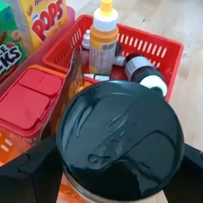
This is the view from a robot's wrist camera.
what's the forward distance to the orange-capped bottle near (102, 36) from the fingertips along the tool axis
Approx. 5.0 inches.
What would it take, sideways and vertically, for the arm to point at the red tray near (160, 53)?
Right 3.6 inches / up 1.3 inches.
Find the gripper displacement, left-right and up-down in the camera view, that aligns it with the red-lidded container near (28, 104).
Left 2.4 inches / up 0.1 inches.
What's the approach distance from the fingertips to the red-lidded container near (28, 104)?
Approx. 1.7 inches.
Ignoring left-right and up-down, how far ahead of the fingers along the tool axis is the red tray near (160, 53)?
Approx. 6.7 inches.
